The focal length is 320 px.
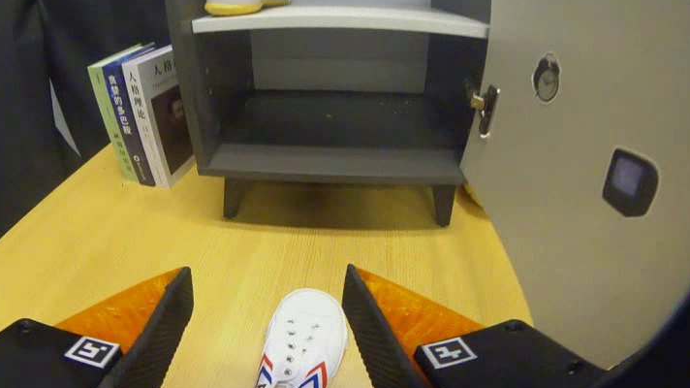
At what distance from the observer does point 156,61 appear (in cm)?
19.9

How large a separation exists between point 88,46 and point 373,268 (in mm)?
523

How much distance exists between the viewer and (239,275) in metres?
0.206

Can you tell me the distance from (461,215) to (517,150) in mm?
127

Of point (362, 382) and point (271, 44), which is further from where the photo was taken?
point (271, 44)

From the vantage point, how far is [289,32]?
276 mm

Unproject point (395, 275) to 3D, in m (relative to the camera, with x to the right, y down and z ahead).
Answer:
(0.037, 0.066, 0.214)

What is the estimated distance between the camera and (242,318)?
0.181 m

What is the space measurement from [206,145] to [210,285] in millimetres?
113

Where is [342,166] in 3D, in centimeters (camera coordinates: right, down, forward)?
(-0.1, -2.1, 20.9)

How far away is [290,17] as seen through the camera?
14.6 cm

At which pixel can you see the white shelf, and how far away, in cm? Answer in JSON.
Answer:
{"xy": [341, 20], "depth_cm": 14.9}

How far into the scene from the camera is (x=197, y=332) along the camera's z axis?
6.64 inches

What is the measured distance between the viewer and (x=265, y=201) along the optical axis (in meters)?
0.265

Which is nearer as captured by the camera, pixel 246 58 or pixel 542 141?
pixel 542 141

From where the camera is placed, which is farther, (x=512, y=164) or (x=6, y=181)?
(x=6, y=181)

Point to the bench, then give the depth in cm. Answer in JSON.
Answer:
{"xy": [113, 243], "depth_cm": 21.1}

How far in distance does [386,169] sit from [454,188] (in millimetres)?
59

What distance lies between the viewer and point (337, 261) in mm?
222

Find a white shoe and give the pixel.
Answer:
(296, 367)
